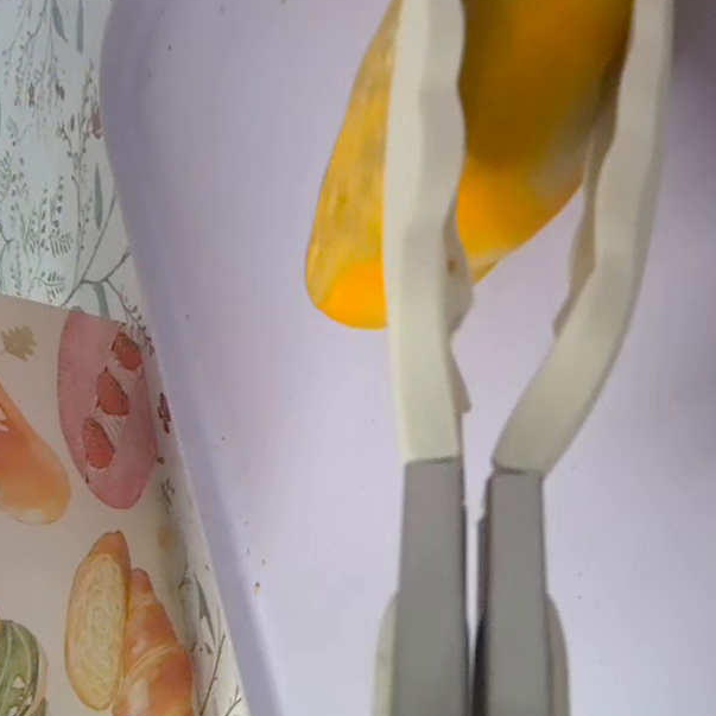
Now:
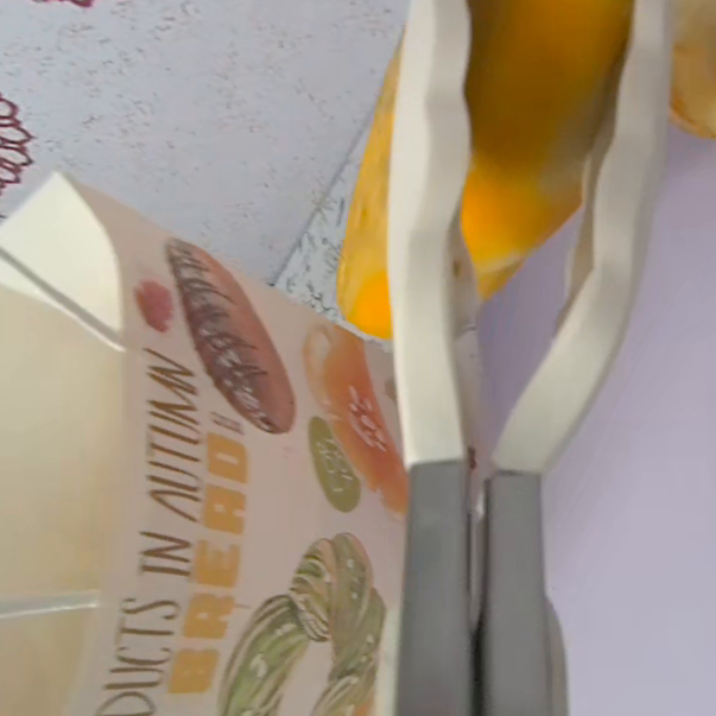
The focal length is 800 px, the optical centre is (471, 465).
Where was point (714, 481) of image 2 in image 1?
[392, 408]
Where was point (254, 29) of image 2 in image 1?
out of view
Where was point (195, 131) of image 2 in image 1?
out of view
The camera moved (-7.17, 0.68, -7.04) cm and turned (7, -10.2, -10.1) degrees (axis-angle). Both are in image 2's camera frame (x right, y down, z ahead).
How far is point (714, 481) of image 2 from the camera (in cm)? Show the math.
Match in image 1: (392, 408)
Lens distortion: small
Corrected for the turn = (392, 408) rotated by (-7, 10.2, 10.1) degrees = (537, 505)
Disparity in x = 537 − 714 = -177 px
Pixels from centre = 537 − 471 = 66 px
Depth = (focal length × move right − pixels from centre × move ahead) ÷ disparity = (800 × (-7.17) − 66 × (-7.04)) ÷ (-177) = (-5736 − (-464.64)) ÷ (-177) = -5271.36 ÷ (-177) = 29.8 cm
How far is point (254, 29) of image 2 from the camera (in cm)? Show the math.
Match in image 1: out of view, so can't triangulate
Depth by eye ≈ 62.9 cm
